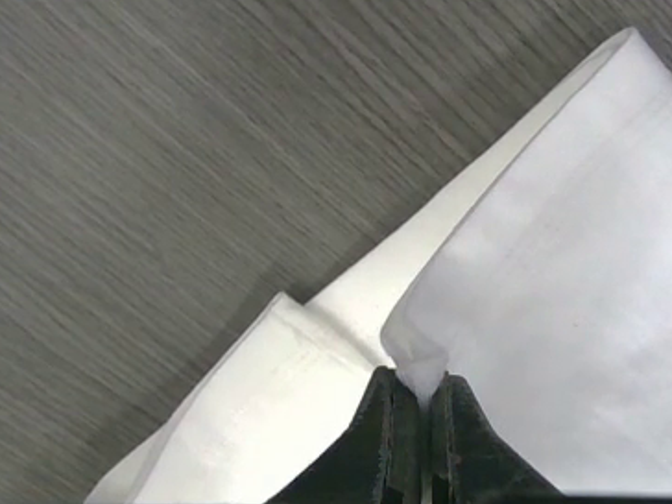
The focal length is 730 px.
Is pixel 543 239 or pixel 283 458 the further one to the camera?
pixel 283 458

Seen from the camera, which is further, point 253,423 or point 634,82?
point 253,423

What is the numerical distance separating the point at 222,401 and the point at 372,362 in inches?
1.97

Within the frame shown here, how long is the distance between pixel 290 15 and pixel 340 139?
36 millimetres

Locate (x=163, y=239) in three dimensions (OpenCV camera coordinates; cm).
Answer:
(-5.1, -0.4, 22.9)

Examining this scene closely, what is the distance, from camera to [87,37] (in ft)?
0.70

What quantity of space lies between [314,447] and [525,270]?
0.09m

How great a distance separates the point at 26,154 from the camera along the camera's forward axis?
226 millimetres

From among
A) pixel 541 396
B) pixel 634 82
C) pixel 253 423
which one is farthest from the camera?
pixel 253 423

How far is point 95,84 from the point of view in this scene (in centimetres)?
21.8

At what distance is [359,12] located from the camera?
0.20 m

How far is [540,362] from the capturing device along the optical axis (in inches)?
8.47

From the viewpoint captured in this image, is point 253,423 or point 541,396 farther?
point 253,423

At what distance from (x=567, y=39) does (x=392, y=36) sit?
0.162ft

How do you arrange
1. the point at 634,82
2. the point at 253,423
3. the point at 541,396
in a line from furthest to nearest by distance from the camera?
the point at 253,423 > the point at 541,396 > the point at 634,82

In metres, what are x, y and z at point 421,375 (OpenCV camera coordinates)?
(0.016, 0.023, 0.136)

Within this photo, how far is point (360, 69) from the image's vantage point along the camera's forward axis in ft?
0.69

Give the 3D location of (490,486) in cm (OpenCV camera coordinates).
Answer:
(1.8, 2.8, 8.2)

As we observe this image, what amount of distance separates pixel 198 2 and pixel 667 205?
14.4 cm

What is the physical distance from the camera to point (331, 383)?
0.23m

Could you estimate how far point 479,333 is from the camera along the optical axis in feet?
0.70

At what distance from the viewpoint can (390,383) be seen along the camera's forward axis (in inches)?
5.11

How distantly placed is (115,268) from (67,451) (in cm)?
6.9
